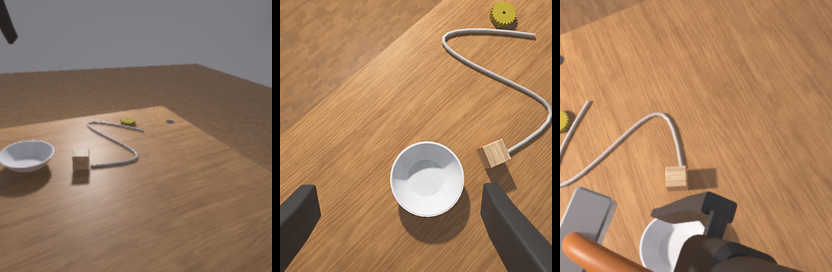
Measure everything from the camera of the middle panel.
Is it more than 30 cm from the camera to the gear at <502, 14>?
yep
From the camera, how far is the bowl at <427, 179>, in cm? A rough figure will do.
39
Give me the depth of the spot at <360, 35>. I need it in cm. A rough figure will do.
141
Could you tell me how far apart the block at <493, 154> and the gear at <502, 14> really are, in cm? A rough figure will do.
26
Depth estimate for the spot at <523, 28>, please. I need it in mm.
444
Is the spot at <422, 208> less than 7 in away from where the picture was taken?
nope
